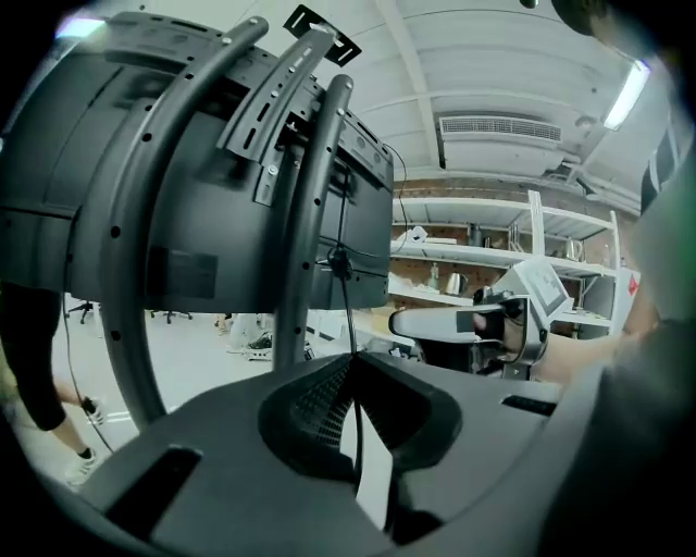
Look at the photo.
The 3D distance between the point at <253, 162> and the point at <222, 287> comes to 0.2 metres.
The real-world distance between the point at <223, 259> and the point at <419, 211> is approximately 1.8 metres.
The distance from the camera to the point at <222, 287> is 0.2 metres.
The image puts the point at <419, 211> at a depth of 1.6 metres.
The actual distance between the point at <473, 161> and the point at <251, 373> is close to 3.2 metres.
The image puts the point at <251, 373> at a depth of 1.3 metres.
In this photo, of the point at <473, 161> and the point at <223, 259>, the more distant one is the point at <473, 161>.
